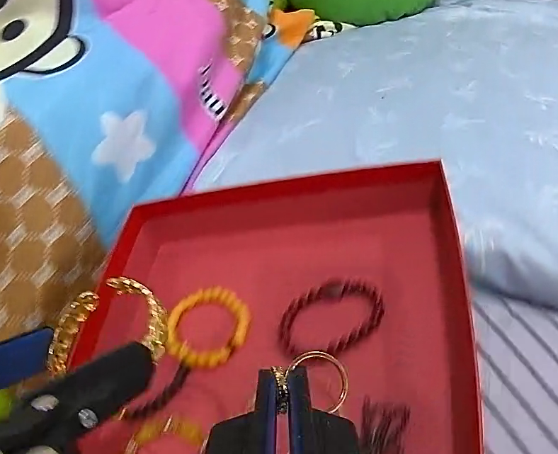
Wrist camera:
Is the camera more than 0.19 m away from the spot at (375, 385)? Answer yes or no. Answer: Yes.
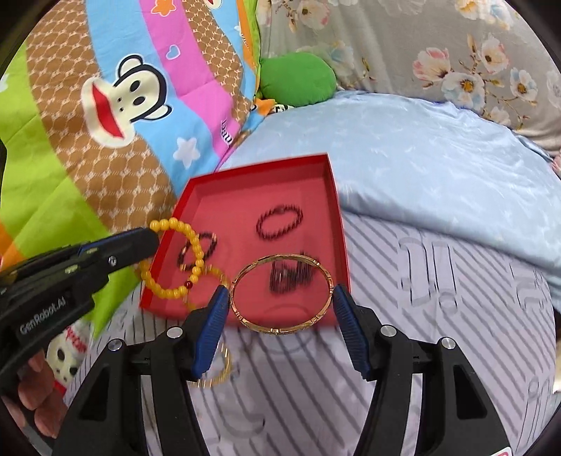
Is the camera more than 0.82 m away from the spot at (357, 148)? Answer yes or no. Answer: No.
